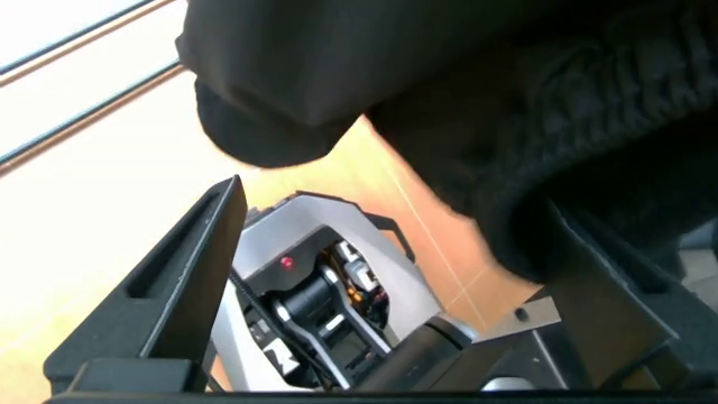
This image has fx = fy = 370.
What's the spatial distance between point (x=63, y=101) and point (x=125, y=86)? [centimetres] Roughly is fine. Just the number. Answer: 14
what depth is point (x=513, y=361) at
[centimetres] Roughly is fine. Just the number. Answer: 31
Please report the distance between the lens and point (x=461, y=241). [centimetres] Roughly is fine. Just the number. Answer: 137
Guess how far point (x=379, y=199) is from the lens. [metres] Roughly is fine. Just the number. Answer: 1.23
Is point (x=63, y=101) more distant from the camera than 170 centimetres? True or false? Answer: false
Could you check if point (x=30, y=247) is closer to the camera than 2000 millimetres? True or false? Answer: true
